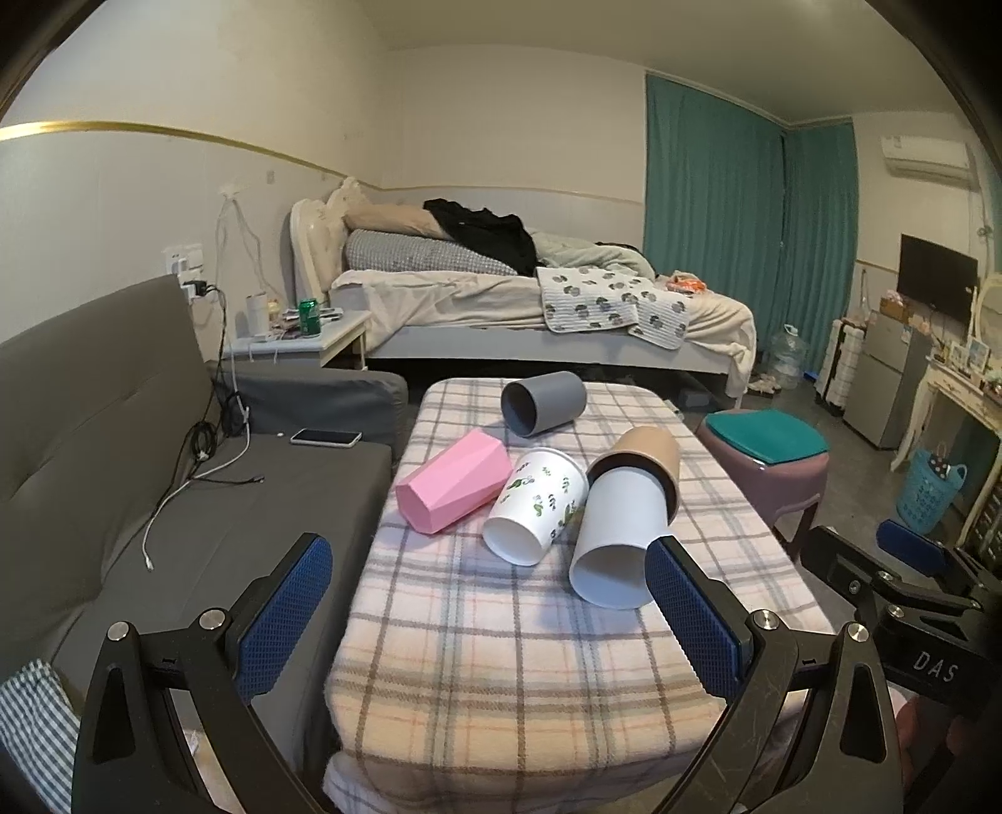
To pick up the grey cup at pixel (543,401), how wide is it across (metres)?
The grey cup at pixel (543,401): about 0.071 metres.
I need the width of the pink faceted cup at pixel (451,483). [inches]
2.4 inches, roughly.
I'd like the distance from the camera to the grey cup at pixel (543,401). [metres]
Looks like 0.462 metres.
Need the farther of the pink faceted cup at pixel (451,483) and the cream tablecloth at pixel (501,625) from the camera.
Farther: the pink faceted cup
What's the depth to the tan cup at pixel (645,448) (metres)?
That's 0.310 metres.
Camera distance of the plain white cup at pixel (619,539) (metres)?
It's roughly 0.231 metres from the lens.
